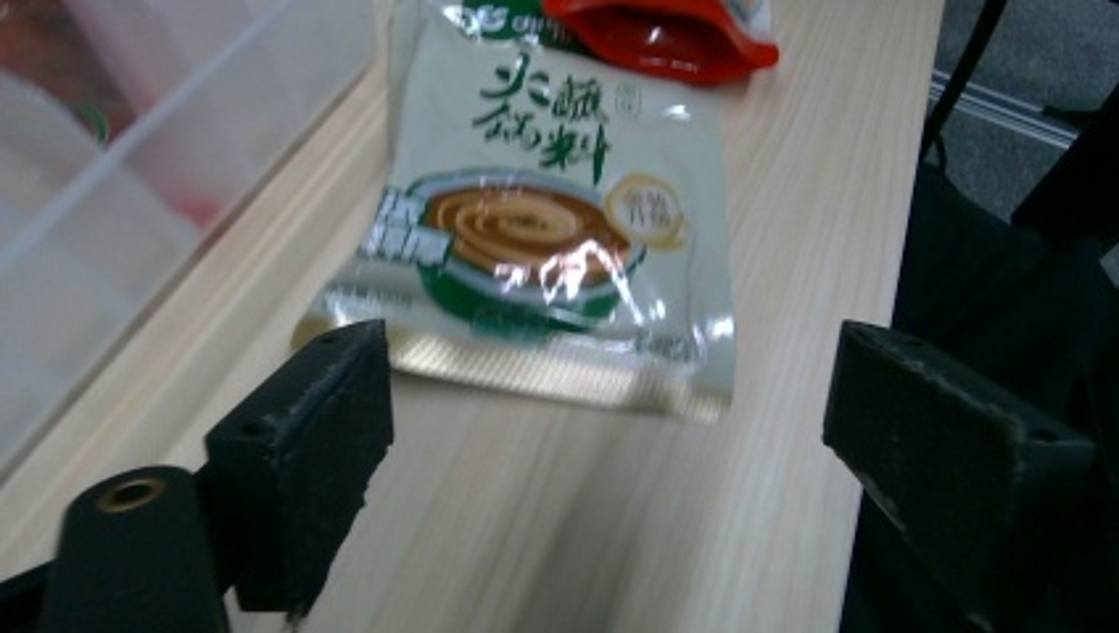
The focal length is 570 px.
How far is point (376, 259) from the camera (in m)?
0.15
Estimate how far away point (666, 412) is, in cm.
16.0
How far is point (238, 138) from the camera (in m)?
0.16
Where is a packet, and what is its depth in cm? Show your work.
Location: (534, 267)
Opposite edges: (390, 174), (726, 264)
Apparent size = sqrt((726 - 390)^2 + (264 - 174)^2) = 348 px
Real size ≈ 10.5 cm
Depth = focal length * real size / apparent size = 570 * 10.5 / 348 = 17.2 cm
